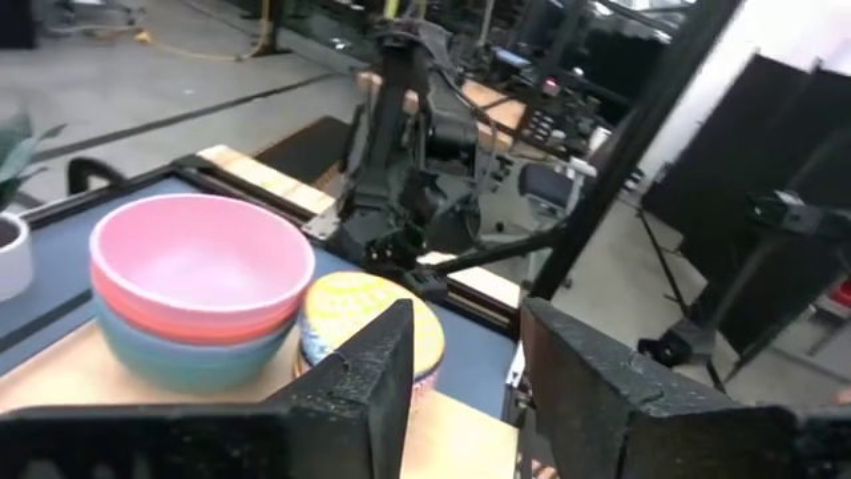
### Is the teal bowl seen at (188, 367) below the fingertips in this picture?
Yes

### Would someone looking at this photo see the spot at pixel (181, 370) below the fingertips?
Yes

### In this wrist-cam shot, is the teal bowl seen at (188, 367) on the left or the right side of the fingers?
Left

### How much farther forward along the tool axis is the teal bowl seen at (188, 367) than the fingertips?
Approx. 155 mm

